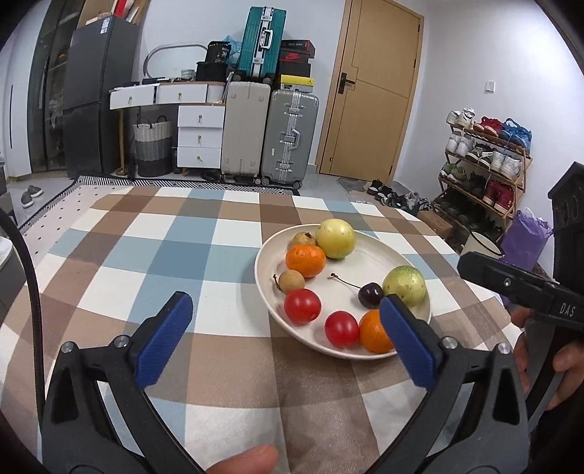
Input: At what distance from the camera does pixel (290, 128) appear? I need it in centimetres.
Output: Around 143.2 cm.
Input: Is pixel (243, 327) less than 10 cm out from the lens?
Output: No.
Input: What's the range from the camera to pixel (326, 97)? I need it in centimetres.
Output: Approximately 174.0 cm.
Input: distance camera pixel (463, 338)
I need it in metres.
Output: It's 0.182 m away.
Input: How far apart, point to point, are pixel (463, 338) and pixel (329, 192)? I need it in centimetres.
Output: approx 160.7 cm
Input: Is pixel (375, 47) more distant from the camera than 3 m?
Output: No.
